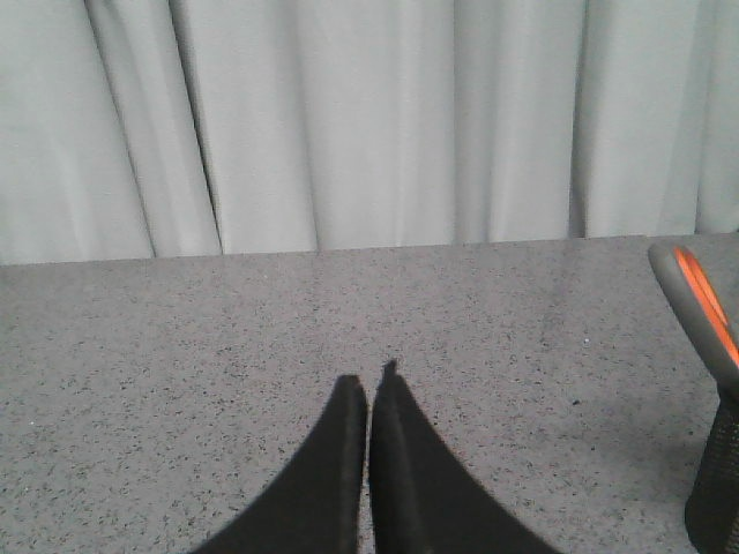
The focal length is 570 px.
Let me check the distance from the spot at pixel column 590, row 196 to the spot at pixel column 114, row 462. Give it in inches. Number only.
21.3
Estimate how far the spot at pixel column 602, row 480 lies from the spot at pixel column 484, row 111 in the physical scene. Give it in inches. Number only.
15.2
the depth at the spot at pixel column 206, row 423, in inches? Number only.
15.6
